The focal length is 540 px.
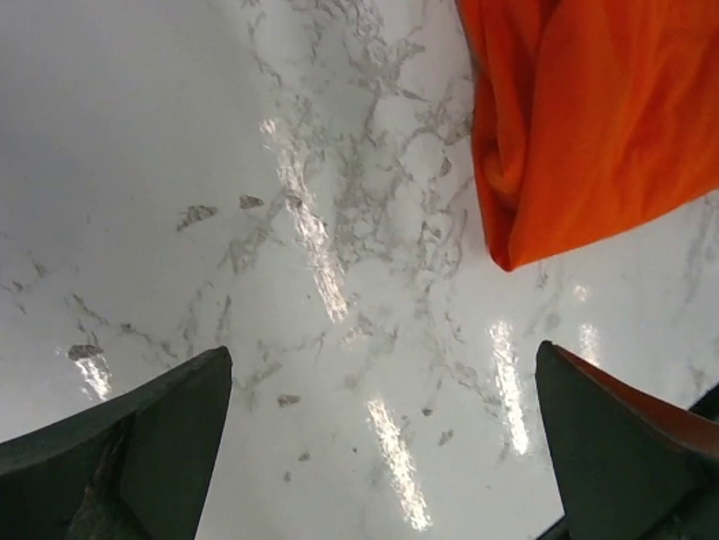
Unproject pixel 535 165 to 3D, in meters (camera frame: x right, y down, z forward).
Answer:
(0.075, -0.044, 0.224)

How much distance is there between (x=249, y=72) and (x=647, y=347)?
32.7cm

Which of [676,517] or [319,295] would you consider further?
[319,295]

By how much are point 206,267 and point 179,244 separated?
13 mm

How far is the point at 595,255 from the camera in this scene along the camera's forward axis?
0.31 m

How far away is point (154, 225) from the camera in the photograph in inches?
7.59

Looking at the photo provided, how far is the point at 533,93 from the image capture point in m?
0.22

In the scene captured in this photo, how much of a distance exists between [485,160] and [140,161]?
146mm

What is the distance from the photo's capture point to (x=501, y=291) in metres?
0.28

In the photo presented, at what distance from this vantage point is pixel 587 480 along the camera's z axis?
0.349 ft

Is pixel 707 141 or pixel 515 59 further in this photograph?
pixel 707 141

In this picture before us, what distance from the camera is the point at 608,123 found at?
22.5 cm

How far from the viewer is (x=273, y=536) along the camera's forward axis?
0.840ft

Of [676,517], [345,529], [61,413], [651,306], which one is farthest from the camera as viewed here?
[651,306]

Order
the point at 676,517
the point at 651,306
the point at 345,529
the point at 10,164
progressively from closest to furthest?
the point at 676,517, the point at 10,164, the point at 345,529, the point at 651,306

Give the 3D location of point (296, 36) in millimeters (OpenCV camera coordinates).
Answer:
(-23, -85, 198)

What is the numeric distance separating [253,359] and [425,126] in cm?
12.4

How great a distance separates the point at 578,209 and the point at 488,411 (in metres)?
0.13

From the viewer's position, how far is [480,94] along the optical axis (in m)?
0.24

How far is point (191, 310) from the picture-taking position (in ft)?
0.68

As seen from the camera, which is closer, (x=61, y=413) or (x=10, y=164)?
(x=10, y=164)

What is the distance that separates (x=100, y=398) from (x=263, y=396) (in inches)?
2.52

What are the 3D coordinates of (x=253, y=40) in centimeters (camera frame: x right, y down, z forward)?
(-3.7, -8.1, 19.2)
